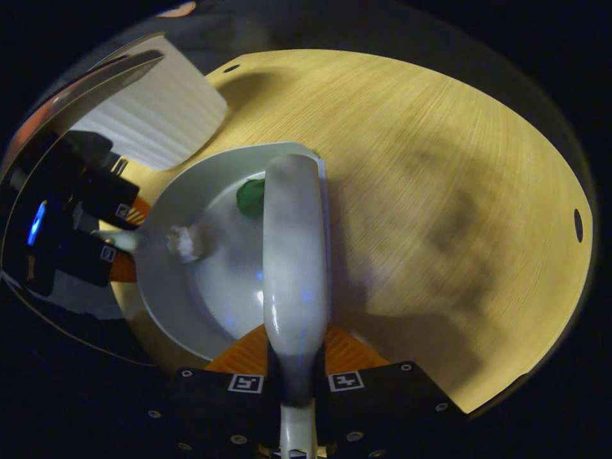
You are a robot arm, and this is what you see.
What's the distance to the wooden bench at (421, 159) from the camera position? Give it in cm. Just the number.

17.7

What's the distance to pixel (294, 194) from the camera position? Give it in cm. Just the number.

12.5

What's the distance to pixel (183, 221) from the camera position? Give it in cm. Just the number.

19.9

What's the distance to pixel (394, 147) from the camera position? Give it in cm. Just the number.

18.8

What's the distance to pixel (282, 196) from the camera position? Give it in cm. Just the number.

12.5

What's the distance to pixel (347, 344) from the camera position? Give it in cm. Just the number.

10.0

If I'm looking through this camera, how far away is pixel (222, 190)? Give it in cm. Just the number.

21.3

